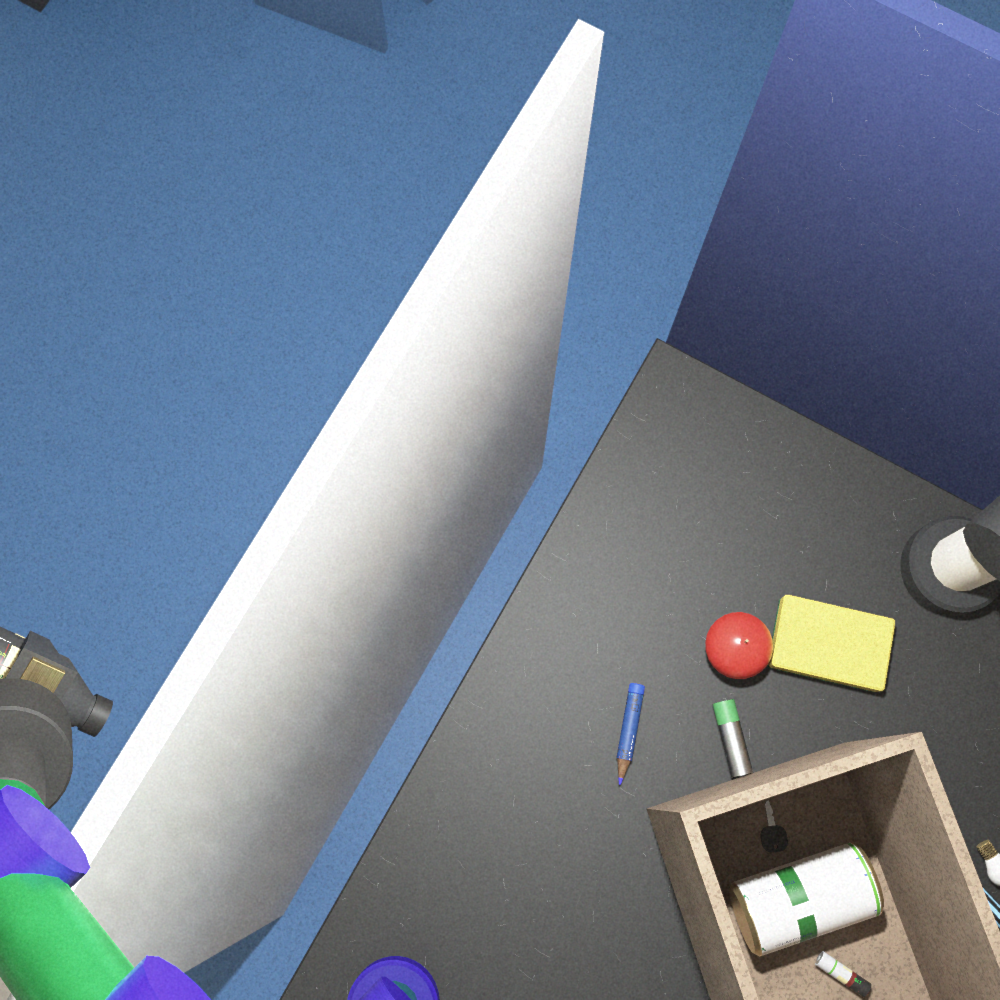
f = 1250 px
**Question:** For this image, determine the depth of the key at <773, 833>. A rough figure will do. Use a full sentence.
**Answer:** The camera sees the key at <773, 833> at a depth of 116 cm.

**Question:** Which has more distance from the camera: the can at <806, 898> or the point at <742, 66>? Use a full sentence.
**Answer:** Seen from the camera, of the point at <742, 66> and the can at <806, 898> the further one is the point at <742, 66>.

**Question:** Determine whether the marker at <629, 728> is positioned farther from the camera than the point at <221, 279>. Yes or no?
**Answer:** No.

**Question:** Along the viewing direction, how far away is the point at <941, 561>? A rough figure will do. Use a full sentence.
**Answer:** Looking through the camera, the point at <941, 561> is about 117 cm away.

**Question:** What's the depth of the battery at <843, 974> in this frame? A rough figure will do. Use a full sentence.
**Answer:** The depth of the battery at <843, 974> is 112 cm.

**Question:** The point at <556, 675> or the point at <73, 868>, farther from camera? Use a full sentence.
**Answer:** Comparing how far the point at <556, 675> and the point at <73, 868> are from the camera, the farther is the point at <556, 675>.

